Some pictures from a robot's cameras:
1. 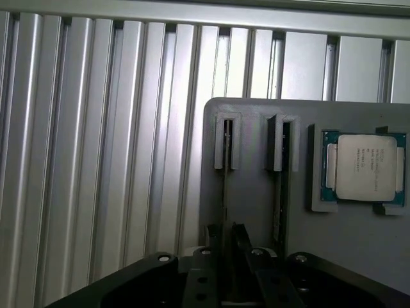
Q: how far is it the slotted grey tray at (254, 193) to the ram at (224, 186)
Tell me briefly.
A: Somewhere around 22 millimeters.
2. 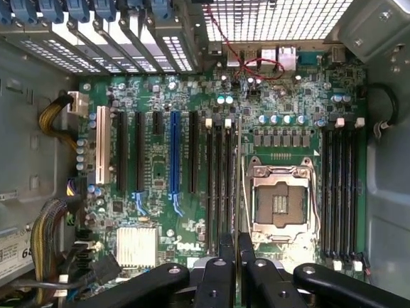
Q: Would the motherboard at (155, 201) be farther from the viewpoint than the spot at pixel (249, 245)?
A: Yes
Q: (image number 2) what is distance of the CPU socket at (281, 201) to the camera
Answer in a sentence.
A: The depth is 299 millimeters.
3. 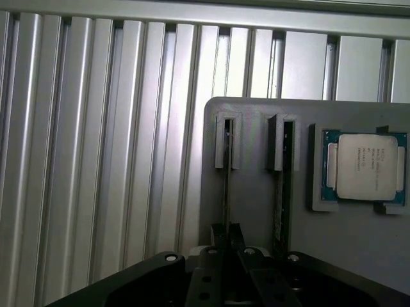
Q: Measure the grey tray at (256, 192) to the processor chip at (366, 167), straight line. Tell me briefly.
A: Close to 71 millimeters.
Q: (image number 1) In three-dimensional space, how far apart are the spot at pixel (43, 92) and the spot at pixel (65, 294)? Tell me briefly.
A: roughly 153 millimeters
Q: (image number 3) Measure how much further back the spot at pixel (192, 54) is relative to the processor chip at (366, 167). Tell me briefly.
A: By about 28 millimeters.
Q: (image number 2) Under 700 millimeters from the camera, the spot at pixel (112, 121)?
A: Yes
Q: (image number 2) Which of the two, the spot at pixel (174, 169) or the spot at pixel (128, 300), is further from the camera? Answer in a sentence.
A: I think the spot at pixel (174, 169).
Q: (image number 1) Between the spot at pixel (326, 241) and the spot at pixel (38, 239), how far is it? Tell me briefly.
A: 210 millimeters
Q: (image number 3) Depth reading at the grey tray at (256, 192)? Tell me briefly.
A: Roughly 175 millimeters from the viewpoint.
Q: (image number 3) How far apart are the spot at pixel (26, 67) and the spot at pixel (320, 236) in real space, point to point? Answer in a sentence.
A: I get 248 millimeters.
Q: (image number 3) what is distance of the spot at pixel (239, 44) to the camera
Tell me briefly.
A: 185 millimeters or so.
